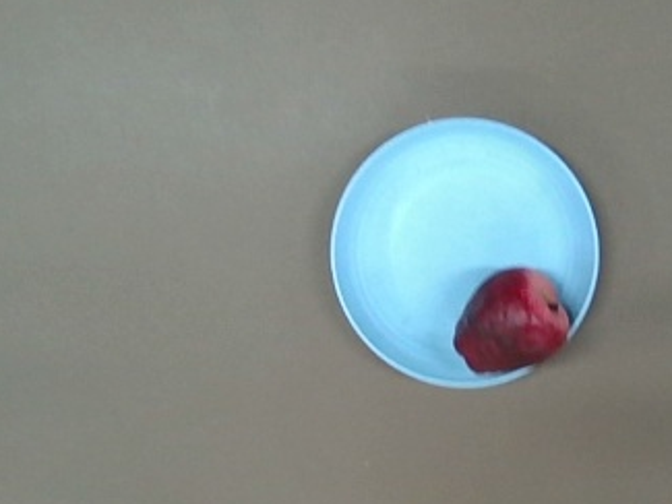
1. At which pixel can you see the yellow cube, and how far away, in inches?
Not in this picture.
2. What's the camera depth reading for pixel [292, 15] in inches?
24.7
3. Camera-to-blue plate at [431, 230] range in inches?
24.2
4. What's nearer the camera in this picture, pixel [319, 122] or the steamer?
Not in this picture.
